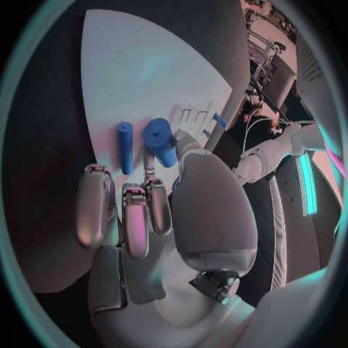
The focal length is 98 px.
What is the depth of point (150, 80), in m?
0.077
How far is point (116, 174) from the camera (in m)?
0.116
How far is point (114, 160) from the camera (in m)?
0.102
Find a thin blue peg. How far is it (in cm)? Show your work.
Position in the image: (125, 147)
Endpoints: (124, 122), (126, 174)
Apparent size = √((126 - 124)² + (174 - 122)²) = 52 px
True size ≈ 4.8 cm
Distance = focal length · true size / apparent size = 98 · 4.8 / 52 = 9.0 cm
